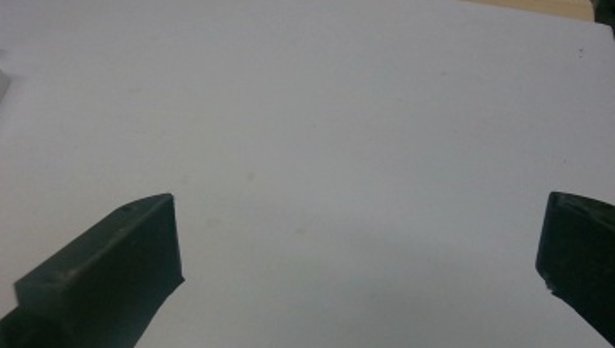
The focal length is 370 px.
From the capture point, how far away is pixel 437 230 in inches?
8.76

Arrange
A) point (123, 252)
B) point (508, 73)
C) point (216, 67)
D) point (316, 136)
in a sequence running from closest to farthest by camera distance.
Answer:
1. point (123, 252)
2. point (316, 136)
3. point (508, 73)
4. point (216, 67)

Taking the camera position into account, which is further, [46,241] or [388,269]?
[46,241]

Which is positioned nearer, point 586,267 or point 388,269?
point 586,267

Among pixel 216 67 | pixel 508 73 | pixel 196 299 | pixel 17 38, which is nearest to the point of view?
pixel 196 299

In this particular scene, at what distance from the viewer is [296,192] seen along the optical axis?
24.9 cm

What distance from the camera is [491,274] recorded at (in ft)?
0.664

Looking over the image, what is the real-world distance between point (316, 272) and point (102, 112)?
9.21 inches

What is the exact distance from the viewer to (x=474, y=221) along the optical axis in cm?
22.4

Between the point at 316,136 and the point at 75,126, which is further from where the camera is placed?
the point at 75,126

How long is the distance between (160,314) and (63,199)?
121mm

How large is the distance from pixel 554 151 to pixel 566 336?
12.9 centimetres

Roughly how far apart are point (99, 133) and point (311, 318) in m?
0.228

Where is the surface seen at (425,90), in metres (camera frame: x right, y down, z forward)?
(0.097, -0.068, 0.301)

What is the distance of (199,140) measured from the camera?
28.7 cm

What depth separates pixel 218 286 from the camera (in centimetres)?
21.3

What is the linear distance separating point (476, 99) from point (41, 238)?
1.070 ft

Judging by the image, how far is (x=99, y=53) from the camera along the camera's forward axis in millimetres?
376

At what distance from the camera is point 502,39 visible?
33.5 centimetres

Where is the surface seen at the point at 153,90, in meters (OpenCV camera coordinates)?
(-0.135, -0.073, 0.330)

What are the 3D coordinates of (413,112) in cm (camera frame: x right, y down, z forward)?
(8.3, -4.8, 28.6)

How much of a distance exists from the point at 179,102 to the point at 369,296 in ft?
0.732

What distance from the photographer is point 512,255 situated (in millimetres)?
208
